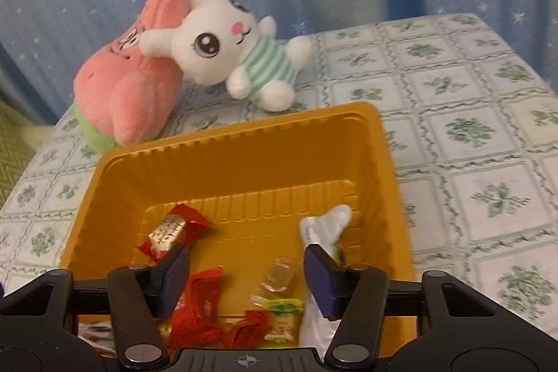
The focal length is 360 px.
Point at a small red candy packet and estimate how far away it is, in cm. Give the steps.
Pixel: (182, 224)
Edges: (153, 259), (197, 211)
Span in the image = √((197 − 153)² + (259 − 211)²) = 65 px
Real span ≈ 6.0 cm
Depth = focal length × real span ÷ span in the image = 360 × 6.0 ÷ 65 = 33.2 cm
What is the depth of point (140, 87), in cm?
37.7
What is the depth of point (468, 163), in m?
0.285
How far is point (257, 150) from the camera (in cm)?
31.3
